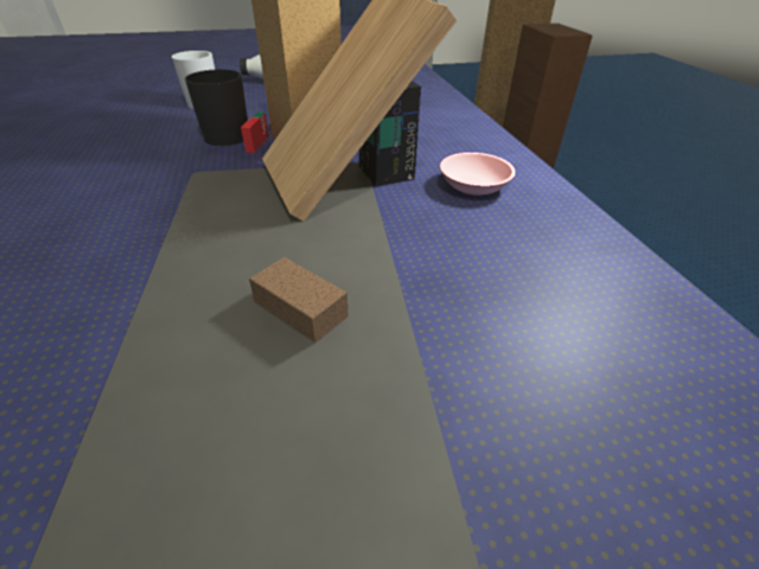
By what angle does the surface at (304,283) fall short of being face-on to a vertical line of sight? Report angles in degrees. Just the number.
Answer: 0
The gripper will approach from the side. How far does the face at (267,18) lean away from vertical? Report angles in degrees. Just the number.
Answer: 0
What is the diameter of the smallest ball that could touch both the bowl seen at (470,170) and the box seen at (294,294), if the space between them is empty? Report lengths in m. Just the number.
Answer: 0.22
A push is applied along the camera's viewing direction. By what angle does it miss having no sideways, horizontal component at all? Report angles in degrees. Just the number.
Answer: 49
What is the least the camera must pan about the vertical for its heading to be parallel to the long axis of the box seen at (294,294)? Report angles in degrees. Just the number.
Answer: 52
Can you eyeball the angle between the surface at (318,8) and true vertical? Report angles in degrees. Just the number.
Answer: 0
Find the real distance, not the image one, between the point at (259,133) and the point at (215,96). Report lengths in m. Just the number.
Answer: 0.07
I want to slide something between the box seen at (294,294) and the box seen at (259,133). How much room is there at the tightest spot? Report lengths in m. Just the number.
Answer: 0.29
